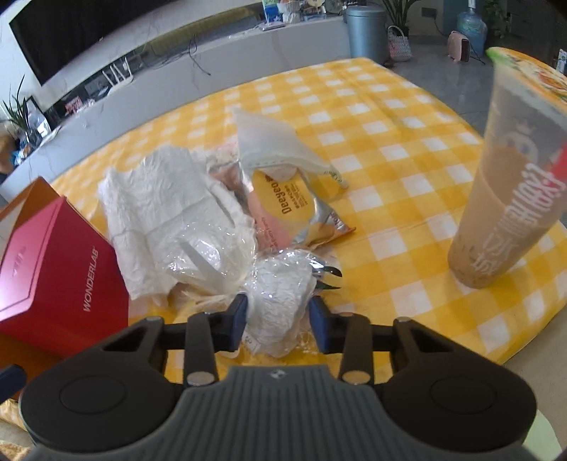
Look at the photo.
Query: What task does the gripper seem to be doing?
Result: It seems to be picking up crumpled plastic packaging from the table.
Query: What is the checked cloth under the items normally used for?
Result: It is normally used to cover and protect a table.
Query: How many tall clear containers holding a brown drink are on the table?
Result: There is one.
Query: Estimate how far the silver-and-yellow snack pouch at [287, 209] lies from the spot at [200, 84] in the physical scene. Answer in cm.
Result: approx. 151.9 centimeters
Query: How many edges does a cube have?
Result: Twelve
